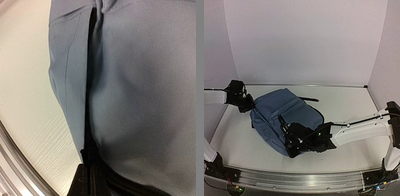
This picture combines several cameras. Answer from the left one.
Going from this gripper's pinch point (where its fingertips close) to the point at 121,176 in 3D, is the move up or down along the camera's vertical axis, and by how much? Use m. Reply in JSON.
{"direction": "down", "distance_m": 0.035}

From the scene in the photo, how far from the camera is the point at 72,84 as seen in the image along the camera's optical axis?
174 millimetres

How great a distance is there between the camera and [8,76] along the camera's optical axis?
222 mm

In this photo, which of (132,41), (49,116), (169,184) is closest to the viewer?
(169,184)

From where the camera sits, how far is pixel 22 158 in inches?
7.20

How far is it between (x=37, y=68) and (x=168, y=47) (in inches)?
7.69

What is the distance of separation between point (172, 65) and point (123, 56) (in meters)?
0.059

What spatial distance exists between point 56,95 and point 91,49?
0.081 meters

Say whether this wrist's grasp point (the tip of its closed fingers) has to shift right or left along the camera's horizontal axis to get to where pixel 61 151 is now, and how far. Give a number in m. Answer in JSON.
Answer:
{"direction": "left", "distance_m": 0.049}

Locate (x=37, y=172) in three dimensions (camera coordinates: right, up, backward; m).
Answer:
(-0.090, -0.112, -0.178)

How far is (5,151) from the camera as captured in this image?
18.4 cm

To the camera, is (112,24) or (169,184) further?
(112,24)

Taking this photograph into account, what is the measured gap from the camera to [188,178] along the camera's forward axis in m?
0.110

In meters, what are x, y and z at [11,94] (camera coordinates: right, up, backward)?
(-0.150, 0.006, -0.213)

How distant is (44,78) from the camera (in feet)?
0.684

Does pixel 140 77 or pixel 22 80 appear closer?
pixel 140 77

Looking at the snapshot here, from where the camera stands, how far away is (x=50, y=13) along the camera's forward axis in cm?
23.5

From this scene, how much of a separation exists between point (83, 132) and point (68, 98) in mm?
47

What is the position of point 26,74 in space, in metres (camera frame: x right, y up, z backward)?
(-0.121, 0.040, -0.216)

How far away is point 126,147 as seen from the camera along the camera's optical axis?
0.459 feet

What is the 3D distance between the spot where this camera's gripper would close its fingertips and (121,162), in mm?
56

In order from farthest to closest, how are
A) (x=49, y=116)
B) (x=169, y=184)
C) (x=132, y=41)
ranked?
(x=49, y=116) > (x=132, y=41) > (x=169, y=184)

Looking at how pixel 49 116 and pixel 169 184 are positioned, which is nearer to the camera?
pixel 169 184

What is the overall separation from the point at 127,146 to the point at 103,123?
0.121ft

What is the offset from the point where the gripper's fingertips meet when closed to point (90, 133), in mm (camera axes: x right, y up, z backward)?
(-8, 11, -64)

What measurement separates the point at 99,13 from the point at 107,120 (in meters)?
0.163

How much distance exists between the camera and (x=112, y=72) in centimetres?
16.3
